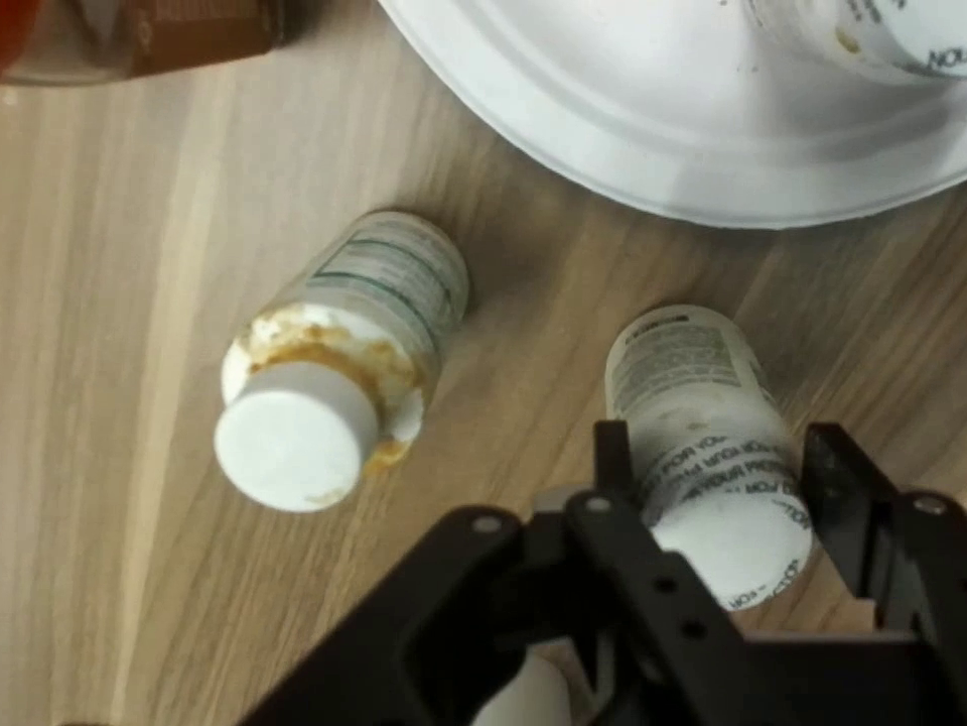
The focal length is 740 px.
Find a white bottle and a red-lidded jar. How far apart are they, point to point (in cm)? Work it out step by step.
White bottle: at (333, 359), depth ≈ 14.3 cm
Red-lidded jar: at (11, 41), depth ≈ 10.1 cm
Offset across the image ≈ 5.2 cm
Depth offset = 14.3 - 10.1 = 4.2 cm
Straight-line distance = √(offset across the image² + depth offset²) = √(5.2² + 4.2²) = 6.7 cm
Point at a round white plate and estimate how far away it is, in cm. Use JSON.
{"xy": [727, 134], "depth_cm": 18.8}
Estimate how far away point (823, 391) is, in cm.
23.7
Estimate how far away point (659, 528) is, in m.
0.156
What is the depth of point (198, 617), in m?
0.283
